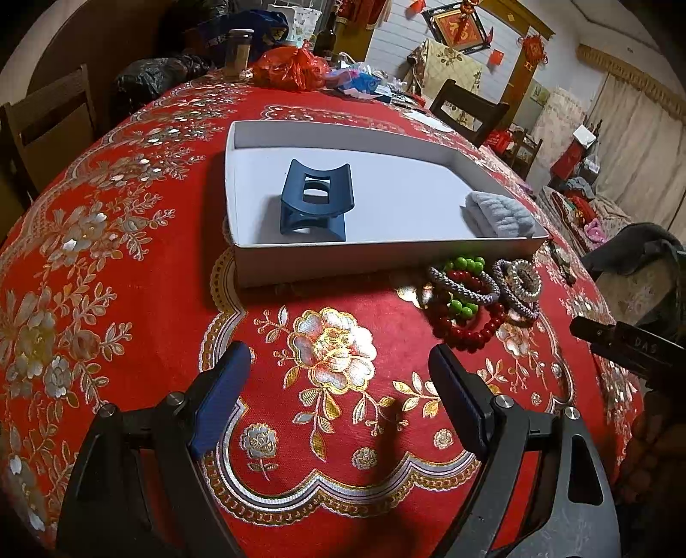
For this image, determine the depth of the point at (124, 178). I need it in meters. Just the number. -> 0.191
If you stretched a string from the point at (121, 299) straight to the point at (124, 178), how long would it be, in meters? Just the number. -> 0.167
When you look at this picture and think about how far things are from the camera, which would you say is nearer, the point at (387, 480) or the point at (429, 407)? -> point at (387, 480)
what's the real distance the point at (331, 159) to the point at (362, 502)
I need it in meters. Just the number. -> 0.307
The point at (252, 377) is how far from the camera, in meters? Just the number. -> 0.116
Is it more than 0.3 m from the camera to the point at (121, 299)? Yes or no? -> No
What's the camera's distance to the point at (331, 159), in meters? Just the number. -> 0.280
